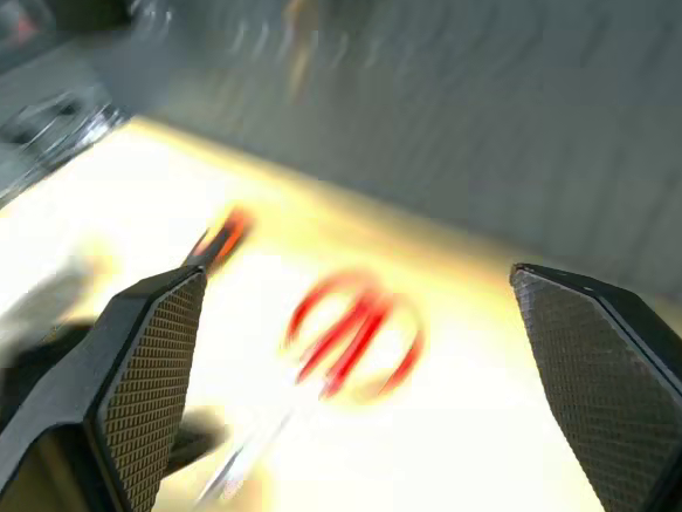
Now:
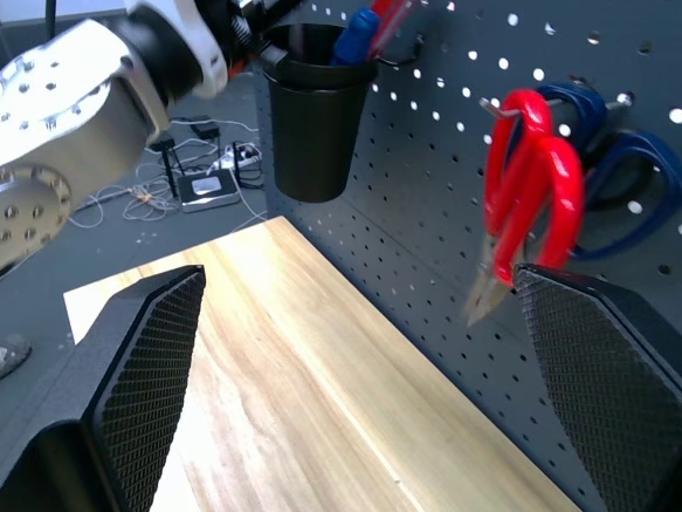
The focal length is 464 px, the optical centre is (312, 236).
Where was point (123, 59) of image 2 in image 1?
out of view
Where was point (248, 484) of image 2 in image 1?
hidden
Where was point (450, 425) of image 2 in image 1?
[335, 245]
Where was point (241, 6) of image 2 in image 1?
out of view
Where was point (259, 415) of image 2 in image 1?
hidden
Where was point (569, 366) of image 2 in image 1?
on the gripper
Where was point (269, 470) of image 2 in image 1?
hidden
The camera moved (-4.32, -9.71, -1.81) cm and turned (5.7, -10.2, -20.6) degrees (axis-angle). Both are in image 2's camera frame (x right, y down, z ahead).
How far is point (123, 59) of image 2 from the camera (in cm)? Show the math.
Same point in image 1: out of view, so can't triangulate
Depth ≈ 19.4 cm
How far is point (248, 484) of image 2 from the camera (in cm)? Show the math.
Same point in image 1: hidden, so can't triangulate
Depth ≈ 35.4 cm
